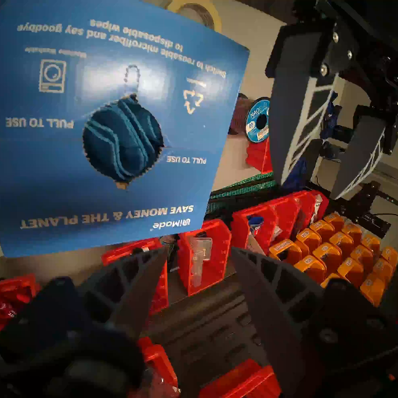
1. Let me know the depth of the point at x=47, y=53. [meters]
0.083
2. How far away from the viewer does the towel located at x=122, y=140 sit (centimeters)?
14.5
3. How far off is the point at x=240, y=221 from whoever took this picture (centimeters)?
47.3
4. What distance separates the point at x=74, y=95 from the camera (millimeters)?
102
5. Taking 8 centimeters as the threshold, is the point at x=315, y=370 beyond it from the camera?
nope
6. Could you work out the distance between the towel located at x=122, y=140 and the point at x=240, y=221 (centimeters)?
37.8
